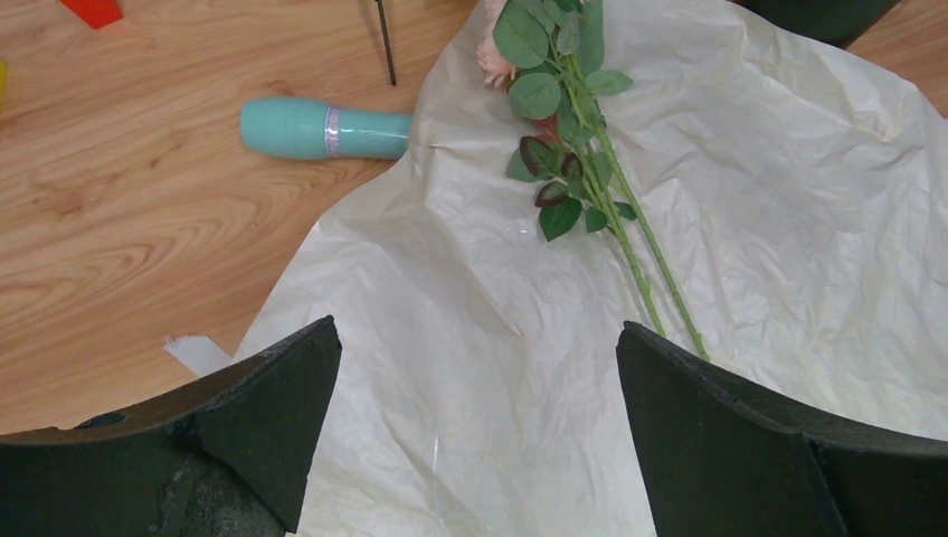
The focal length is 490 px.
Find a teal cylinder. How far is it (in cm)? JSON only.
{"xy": [294, 128], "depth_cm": 33.8}
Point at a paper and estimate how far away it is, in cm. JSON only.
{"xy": [781, 148], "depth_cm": 38.5}
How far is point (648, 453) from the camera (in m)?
0.12
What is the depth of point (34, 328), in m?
0.35
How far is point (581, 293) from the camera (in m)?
0.36
